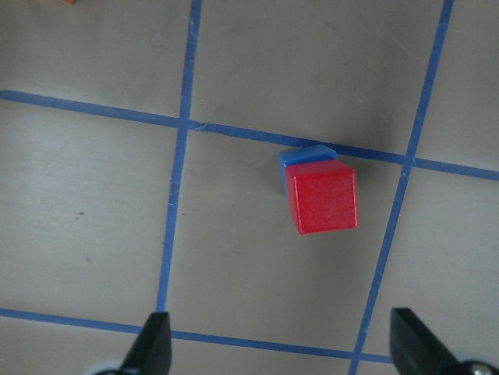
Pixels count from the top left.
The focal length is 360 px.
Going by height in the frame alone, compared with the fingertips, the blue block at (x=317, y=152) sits higher.
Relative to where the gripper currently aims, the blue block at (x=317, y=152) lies 4.9 cm right and 7.4 cm up.
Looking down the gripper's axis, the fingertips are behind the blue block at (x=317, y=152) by 18.3 cm.
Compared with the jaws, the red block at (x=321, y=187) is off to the right.
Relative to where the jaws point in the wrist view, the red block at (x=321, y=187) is 4.7 cm up.
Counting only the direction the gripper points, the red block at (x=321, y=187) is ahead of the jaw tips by 13.1 cm.
